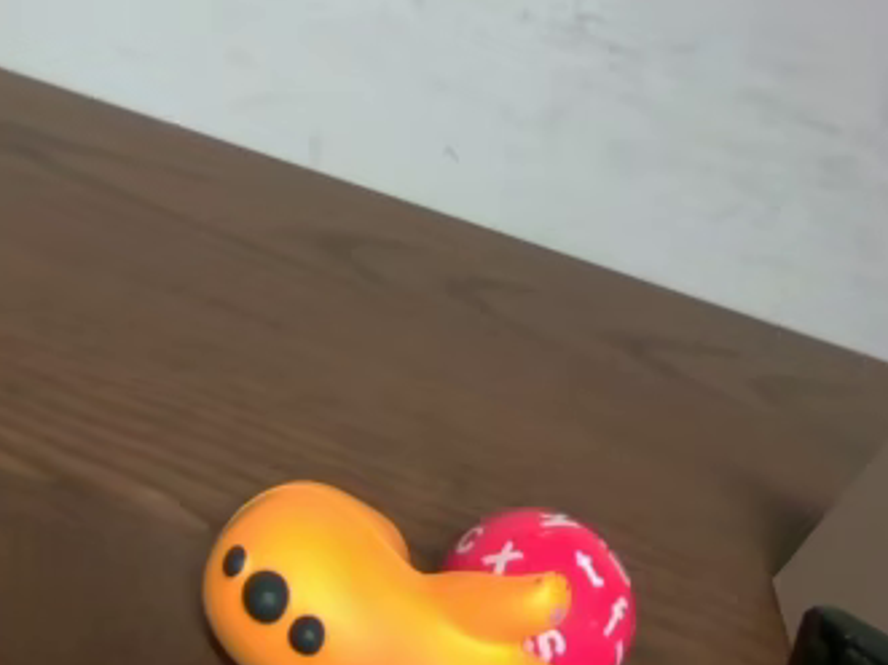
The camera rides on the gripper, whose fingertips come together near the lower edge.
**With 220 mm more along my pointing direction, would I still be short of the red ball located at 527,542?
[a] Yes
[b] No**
b

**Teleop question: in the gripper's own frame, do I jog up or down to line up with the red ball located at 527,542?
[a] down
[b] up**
a

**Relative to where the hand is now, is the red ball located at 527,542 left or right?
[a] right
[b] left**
a

